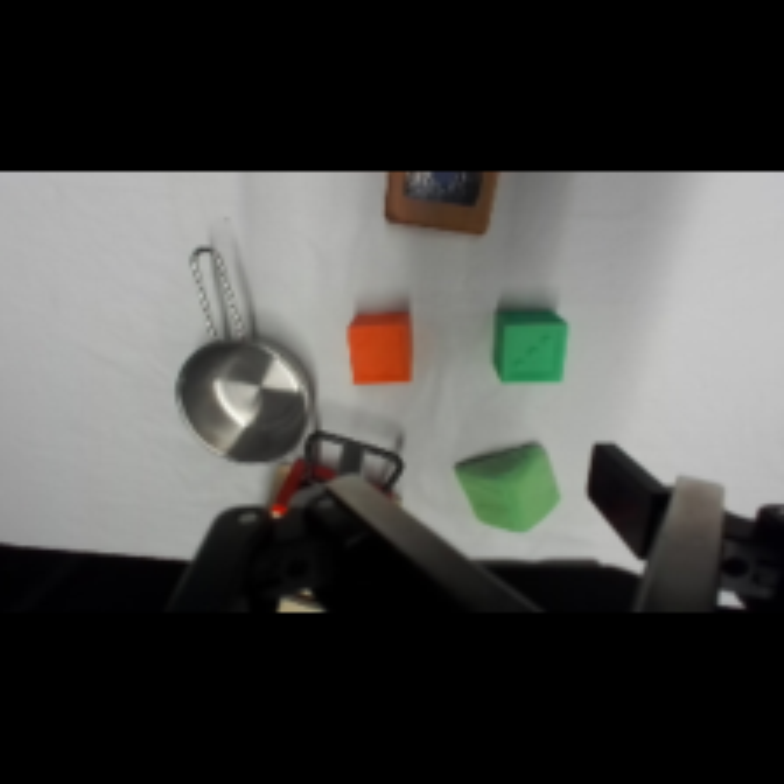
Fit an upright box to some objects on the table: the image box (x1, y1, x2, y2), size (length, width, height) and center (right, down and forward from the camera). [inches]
- green cube: [494, 312, 567, 382], [2.4, 2.3, 2.1], [5.0, -1.8, 15.9] in
- green cube: [455, 444, 560, 532], [3.8, 3.1, 1.8], [5.1, 4.2, 18.3] in
- metal pan: [175, 248, 312, 462], [8.3, 5.7, 1.4], [-5.8, -1.1, 17.3] in

